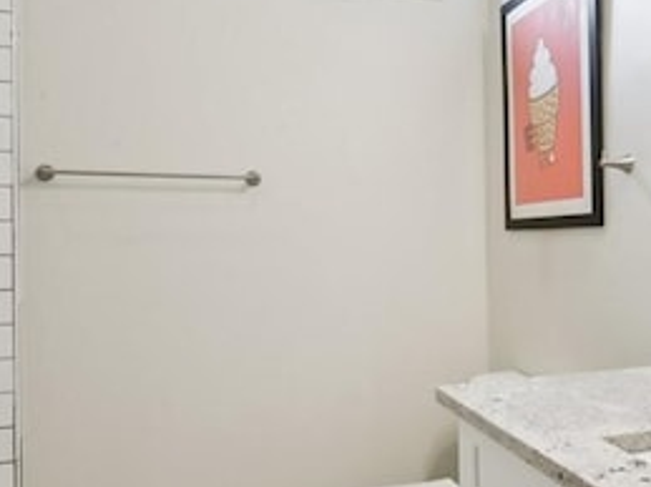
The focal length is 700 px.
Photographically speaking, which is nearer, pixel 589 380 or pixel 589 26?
pixel 589 380

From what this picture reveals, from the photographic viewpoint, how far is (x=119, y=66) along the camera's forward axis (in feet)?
7.39

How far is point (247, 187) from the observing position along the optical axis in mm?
2304

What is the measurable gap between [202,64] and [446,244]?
0.98 metres

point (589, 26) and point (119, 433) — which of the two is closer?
point (589, 26)

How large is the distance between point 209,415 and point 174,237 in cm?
57

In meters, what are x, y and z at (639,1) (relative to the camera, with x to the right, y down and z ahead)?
(0.74, -0.57, 1.54)

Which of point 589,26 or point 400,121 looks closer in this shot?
point 589,26

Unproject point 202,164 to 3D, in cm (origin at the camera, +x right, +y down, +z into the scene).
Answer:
(-35, -24, 229)

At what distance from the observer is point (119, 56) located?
88.7 inches

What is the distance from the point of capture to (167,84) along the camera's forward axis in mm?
2276

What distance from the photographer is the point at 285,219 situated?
2.34 meters

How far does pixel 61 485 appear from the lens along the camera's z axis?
2.22 metres

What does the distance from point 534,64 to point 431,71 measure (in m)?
0.47

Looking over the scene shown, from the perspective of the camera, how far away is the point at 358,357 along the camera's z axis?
7.78 feet

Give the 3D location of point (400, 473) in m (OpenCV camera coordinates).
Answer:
(0.27, 0.79, 2.40)

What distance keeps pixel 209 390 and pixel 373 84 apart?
44.4 inches

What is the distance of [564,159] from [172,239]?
1208mm

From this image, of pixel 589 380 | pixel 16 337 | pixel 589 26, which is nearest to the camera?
pixel 589 380

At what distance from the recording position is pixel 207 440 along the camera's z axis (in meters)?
2.29

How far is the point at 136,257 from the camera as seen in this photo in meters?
2.26

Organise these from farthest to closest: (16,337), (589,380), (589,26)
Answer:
1. (16,337)
2. (589,26)
3. (589,380)

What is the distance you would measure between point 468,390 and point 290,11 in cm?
155
